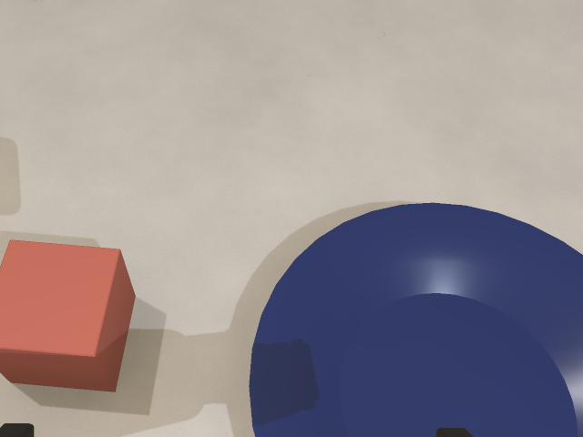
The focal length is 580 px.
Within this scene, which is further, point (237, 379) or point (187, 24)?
point (187, 24)

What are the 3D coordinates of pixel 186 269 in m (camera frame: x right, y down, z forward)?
(-0.044, 0.021, 0.238)

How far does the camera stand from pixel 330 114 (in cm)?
29.3

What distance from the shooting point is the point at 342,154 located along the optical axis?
0.28m

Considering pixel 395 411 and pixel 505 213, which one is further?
pixel 505 213

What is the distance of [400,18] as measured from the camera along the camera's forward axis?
0.34 meters

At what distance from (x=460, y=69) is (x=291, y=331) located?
18.6cm

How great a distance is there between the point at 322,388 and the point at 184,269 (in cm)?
7.5

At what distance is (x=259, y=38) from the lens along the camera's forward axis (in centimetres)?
32.0

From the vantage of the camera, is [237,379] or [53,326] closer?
[53,326]

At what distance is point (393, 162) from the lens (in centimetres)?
27.9

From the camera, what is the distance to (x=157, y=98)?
0.949ft

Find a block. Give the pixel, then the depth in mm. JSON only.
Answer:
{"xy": [58, 316], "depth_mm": 182}

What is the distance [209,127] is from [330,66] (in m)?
0.08

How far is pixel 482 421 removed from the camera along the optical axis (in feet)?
0.69

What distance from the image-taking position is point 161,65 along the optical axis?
0.993 ft

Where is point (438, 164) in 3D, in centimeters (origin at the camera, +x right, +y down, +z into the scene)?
(7.0, -2.6, 28.1)

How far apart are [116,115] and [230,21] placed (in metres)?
0.09

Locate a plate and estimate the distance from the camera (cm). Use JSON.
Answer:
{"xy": [445, 333], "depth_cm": 22.9}
